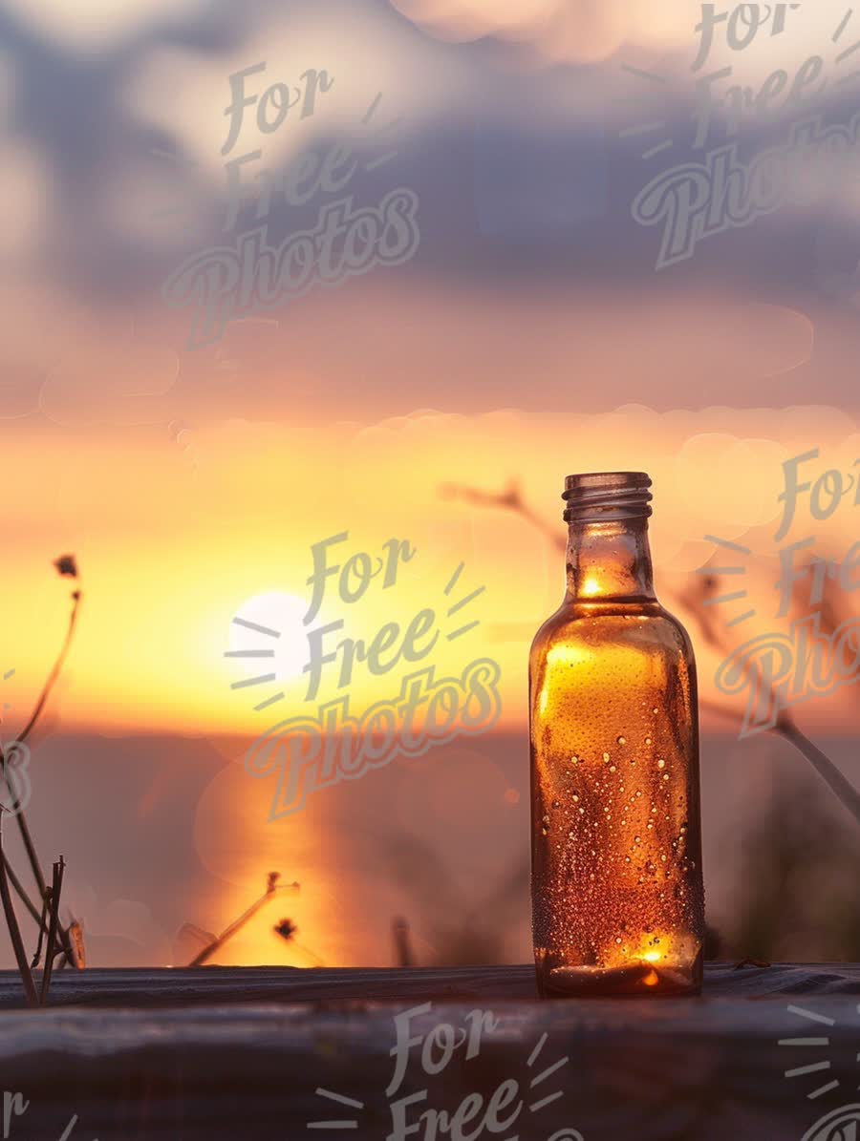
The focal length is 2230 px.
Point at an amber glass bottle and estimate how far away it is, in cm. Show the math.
Location: (615, 764)
Edges: (607, 475), (620, 992)
Size in pixels = sqrt((620 - 607)^2 + (992 - 475)^2) = 517 px
Physical size: about 11.8 cm
Depth = focal length * physical size / size in pixels = 2230 * 11.8 / 517 = 50.9 cm
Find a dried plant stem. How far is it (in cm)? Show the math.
Location: (53, 928)
Edges: (42, 1005), (60, 855)
Size in pixels = sqrt((60 - 42)^2 + (1005 - 855)^2) = 151 px
Physical size: about 3.1 cm
Depth = focal length * physical size / size in pixels = 2230 * 3.1 / 151 = 45.8 cm
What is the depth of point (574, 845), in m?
0.504
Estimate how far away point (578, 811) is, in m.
0.507
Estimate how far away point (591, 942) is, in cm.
50.1
